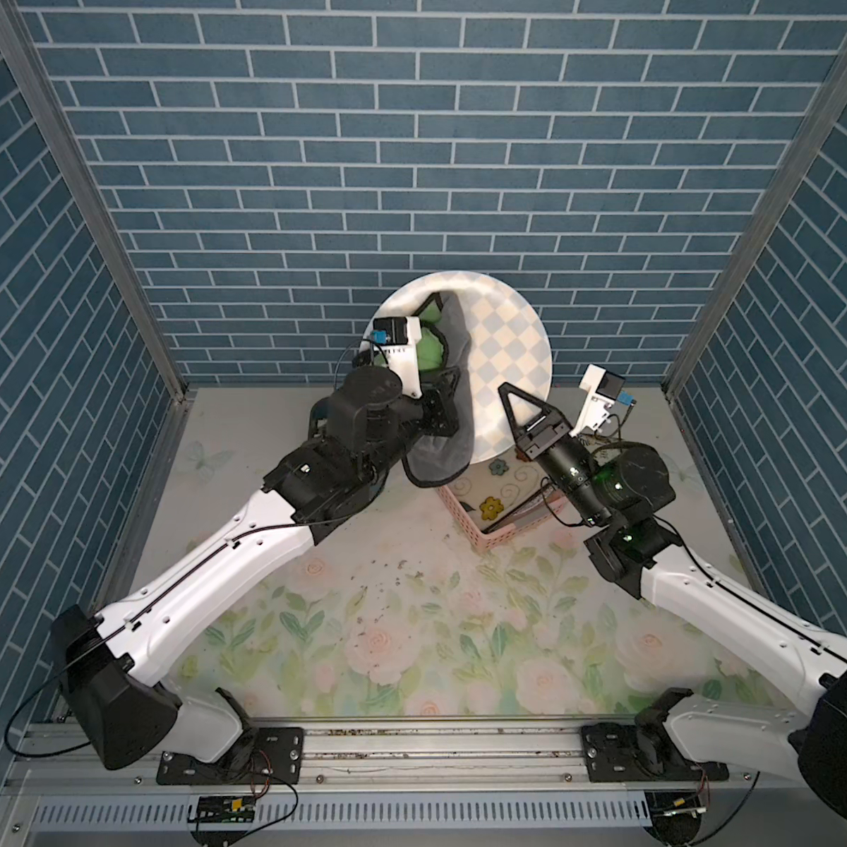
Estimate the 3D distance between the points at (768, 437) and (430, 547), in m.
0.651
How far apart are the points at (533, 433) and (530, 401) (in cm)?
4.5
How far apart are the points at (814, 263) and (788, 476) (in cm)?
35.4
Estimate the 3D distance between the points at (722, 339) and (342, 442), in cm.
96.6
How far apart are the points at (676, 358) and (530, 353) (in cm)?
73.1
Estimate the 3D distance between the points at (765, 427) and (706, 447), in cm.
18.9
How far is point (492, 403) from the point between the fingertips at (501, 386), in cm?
2.5
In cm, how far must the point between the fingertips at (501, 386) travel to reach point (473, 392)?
3.6
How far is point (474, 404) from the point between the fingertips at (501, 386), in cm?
4.1
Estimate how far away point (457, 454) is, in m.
0.653
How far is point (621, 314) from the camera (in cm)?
112.2
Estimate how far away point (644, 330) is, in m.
1.154
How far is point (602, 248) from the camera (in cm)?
99.5
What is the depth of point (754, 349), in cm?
99.2
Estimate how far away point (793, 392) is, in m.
0.890
